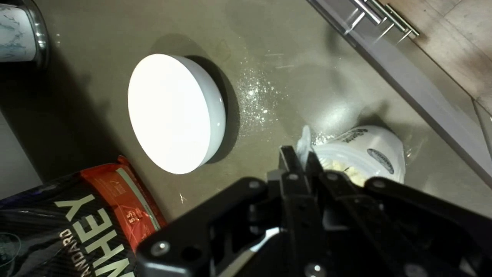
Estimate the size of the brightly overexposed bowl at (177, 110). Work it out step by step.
Physical size ≈ 15.8 cm
Edge pixels: (151, 54), (200, 165)
Apparent size = √((200 − 151)² + (165 − 54)²) = 121 px
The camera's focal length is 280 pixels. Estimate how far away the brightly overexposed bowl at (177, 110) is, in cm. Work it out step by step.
Depth = focal length × physical size / apparent size = 280 × 15.8 / 121 = 36.6 cm
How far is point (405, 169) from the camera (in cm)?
28.2
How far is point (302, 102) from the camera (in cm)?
33.7
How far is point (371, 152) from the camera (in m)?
0.210
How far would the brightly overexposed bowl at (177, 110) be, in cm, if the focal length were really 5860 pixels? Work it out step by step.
Depth = focal length × physical size / apparent size = 5860 × 15.8 / 121 = 765.2 cm
